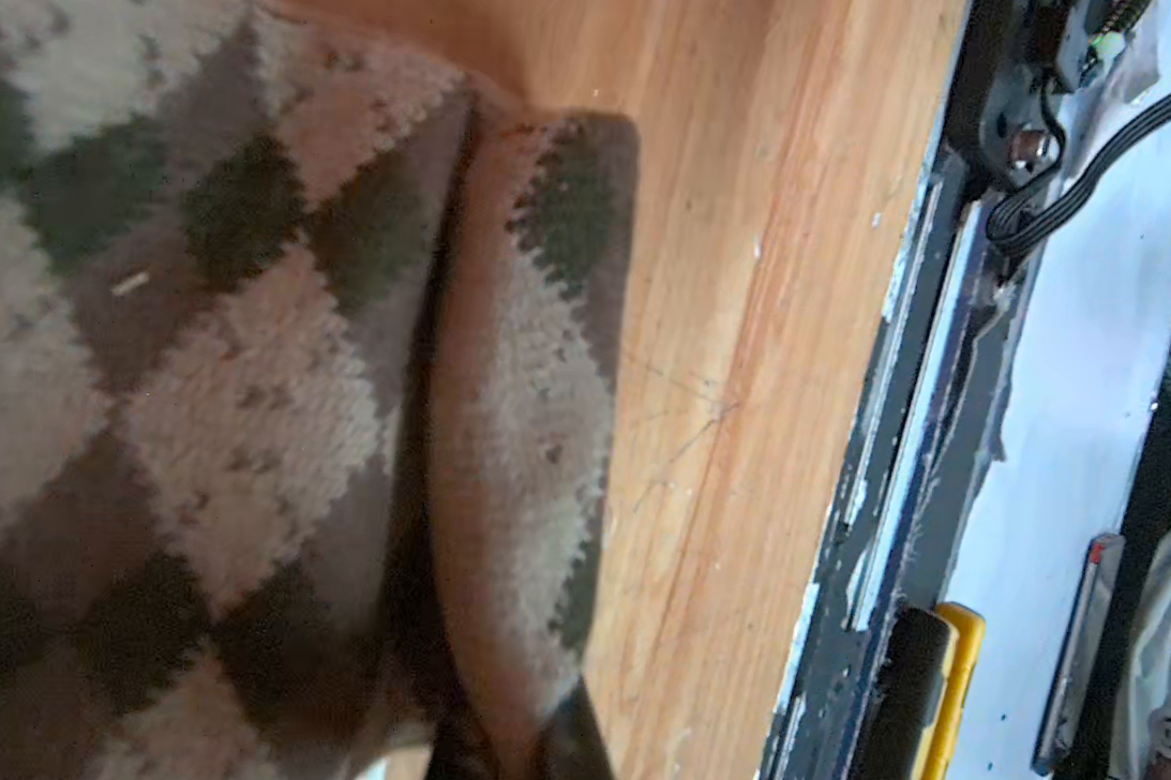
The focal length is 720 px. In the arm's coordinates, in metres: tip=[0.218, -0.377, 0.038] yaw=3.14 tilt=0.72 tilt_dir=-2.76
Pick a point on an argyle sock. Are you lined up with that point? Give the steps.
Argyle sock: pixel (128, 369)
Going straight down, the gripper lands at: (421, 638)
Gap right in the image ≈ -0.036 m
Gap up in the image ≈ 0.048 m
Image right, in the arm's axes = (cos(yaw), sin(yaw)) = (cos(3.14), sin(3.14)) = (-1.000, 0.002)
Image up, in the arm's axes = (-sin(yaw), cos(yaw)) = (-0.002, -1.000)
Move = gap right * image right + gap up * image up = -0.036 * (-1.000, 0.002) + 0.048 * (-0.002, -1.000) = (0.036, -0.048) m
Target = tip + move = (0.218, -0.377) + (0.036, -0.048) = (0.254, -0.425) m
Length of the move = sqrt(0.036^2 + (-0.048)^2) = 0.060 m
Lined up (within 0.02 m)? 0.060 >= 0.02, so no
